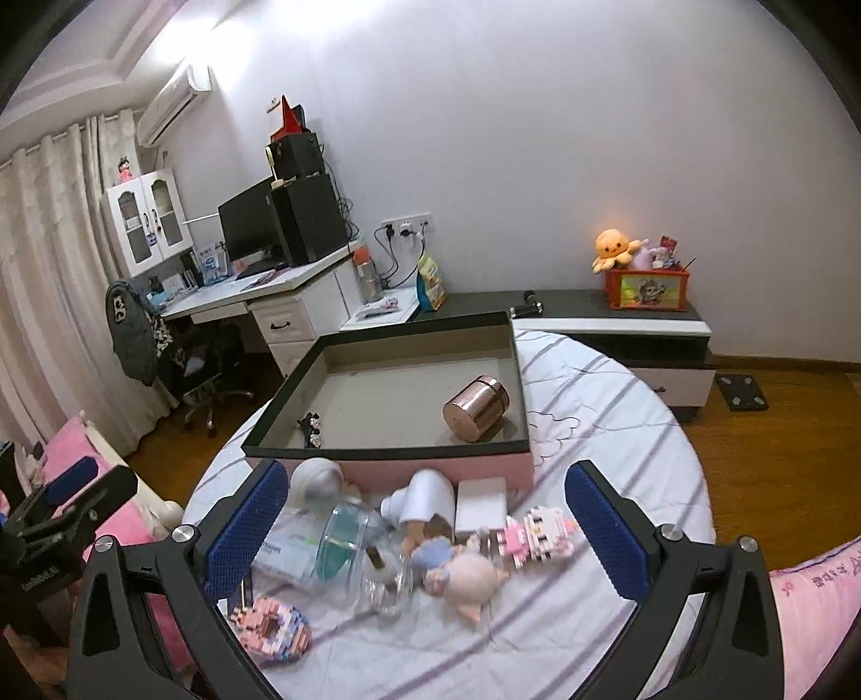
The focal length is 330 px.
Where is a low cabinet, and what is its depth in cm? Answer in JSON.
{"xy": [608, 323], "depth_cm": 102.2}
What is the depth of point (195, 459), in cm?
151.7
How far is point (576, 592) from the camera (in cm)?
17.2
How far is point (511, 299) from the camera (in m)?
1.342
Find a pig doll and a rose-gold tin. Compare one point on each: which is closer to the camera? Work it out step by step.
Pig doll: pixel (466, 574), depth ≈ 18.2 cm
Rose-gold tin: pixel (477, 408), depth ≈ 30.0 cm
Comparison: 18.2 < 30.0
Answer: pig doll
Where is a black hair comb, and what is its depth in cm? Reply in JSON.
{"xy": [311, 427], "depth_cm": 37.9}
